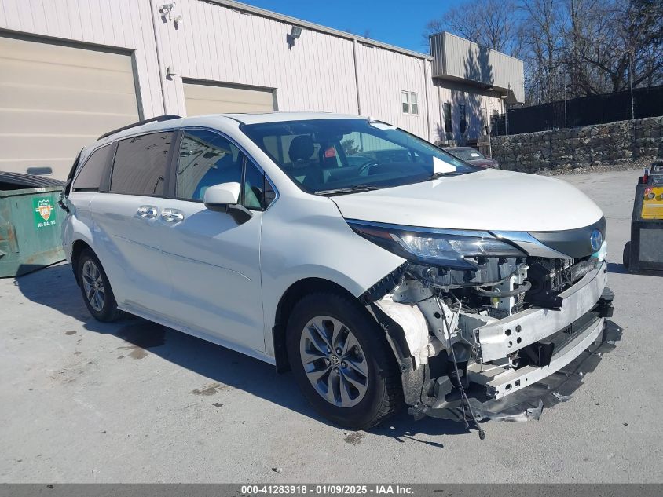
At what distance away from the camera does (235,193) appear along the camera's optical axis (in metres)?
3.39

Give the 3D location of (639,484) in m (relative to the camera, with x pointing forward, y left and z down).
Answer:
(2.58, -1.43, 1.10)

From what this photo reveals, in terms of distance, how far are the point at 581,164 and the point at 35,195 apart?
19.1 meters

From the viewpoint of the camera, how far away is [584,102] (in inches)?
864

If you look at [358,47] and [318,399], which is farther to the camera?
[358,47]

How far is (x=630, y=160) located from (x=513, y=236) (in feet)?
66.3

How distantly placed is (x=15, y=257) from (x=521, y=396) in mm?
7723

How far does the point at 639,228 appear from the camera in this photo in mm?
5764

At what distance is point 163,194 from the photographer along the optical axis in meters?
4.29

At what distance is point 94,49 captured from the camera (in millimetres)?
11794

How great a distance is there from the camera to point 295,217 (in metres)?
3.24

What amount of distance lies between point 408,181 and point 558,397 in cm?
155

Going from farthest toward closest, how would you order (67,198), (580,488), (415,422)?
1. (67,198)
2. (415,422)
3. (580,488)

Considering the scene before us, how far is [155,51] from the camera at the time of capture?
42.1 ft

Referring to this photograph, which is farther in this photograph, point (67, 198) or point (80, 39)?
point (80, 39)

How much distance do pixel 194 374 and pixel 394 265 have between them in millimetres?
2217

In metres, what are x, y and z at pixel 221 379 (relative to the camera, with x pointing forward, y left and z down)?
(4.12, 0.82, 0.98)

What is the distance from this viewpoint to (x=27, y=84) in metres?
10.7

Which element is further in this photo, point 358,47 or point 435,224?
point 358,47

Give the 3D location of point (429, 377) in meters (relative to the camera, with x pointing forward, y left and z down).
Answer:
(2.89, -0.51, 0.67)

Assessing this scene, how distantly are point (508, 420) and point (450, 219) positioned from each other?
1054mm

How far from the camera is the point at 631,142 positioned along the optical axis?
19991mm

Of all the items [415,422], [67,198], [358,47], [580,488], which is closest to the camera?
[580,488]
